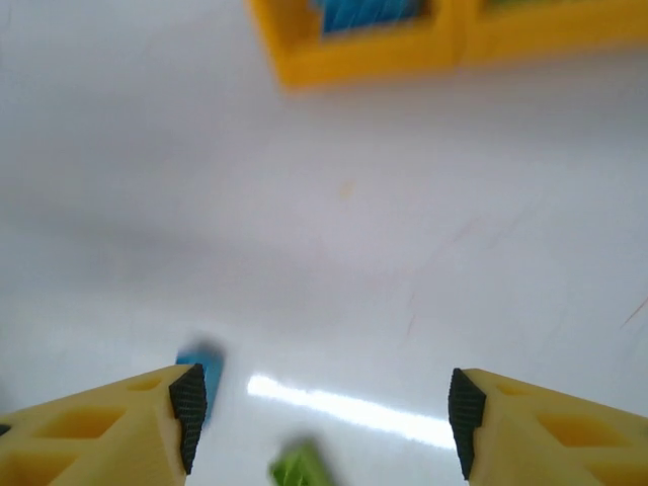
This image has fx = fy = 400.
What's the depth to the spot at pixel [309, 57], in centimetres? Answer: 25.7
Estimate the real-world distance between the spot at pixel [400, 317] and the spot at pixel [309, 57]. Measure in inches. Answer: 7.3
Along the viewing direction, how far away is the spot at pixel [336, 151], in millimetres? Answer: 295
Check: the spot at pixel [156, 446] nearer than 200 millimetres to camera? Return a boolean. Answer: True
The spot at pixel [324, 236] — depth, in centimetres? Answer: 29.7
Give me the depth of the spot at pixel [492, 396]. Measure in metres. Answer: 0.074
